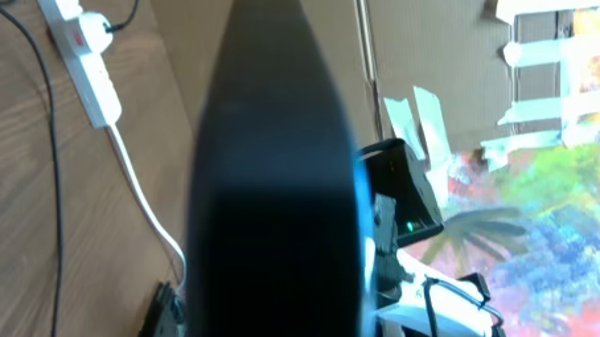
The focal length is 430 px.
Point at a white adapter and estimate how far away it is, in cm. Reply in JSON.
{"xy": [81, 35], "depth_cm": 53.0}
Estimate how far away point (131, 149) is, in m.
0.702
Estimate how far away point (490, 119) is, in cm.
101.4
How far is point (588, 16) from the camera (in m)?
0.936
